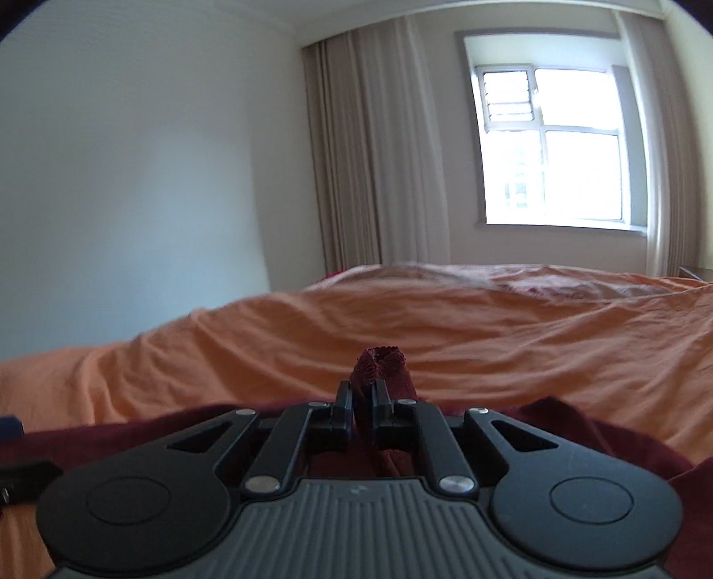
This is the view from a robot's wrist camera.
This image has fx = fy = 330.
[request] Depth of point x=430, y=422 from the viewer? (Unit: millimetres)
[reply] approximately 82 mm
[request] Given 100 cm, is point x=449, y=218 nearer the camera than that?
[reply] no
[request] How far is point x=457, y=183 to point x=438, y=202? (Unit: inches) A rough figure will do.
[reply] approximately 9 in
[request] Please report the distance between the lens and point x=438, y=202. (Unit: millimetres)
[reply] approximately 2357 mm
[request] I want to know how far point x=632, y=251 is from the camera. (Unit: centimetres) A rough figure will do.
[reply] approximately 183 cm
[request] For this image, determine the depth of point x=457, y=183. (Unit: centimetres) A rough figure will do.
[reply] approximately 233 cm
